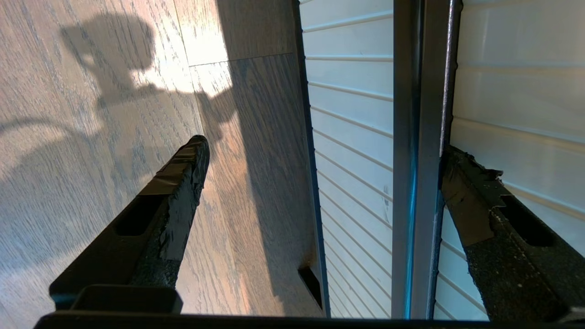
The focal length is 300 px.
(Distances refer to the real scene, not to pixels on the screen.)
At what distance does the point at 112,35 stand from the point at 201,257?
0.287 metres

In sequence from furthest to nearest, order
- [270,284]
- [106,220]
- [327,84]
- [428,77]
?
[270,284] > [106,220] > [327,84] > [428,77]

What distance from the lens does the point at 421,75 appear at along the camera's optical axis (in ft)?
0.403

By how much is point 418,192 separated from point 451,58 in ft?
0.197

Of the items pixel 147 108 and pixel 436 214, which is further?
pixel 147 108

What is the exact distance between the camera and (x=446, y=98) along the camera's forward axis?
0.118 meters

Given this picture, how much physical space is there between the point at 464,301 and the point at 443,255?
22mm

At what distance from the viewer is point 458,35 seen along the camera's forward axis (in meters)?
0.114

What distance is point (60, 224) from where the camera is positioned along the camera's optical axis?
328 millimetres

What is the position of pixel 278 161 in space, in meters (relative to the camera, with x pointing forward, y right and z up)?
(0.407, -0.022, 0.006)

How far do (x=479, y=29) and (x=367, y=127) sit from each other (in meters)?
0.085

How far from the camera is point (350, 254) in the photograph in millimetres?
262

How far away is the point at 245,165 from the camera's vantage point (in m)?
0.390

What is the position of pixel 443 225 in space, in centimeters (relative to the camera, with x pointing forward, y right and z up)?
(14.1, 7.2, -2.8)

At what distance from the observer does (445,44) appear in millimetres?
111

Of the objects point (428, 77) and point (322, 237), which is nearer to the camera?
point (428, 77)

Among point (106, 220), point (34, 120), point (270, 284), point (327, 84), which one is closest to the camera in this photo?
point (327, 84)

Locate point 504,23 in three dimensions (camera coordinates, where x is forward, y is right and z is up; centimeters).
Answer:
(9.9, 7.2, 4.9)

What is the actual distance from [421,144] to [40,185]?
1.226 feet

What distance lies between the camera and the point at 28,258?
326mm

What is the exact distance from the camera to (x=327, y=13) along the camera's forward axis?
202 millimetres

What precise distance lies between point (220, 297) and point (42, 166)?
284mm
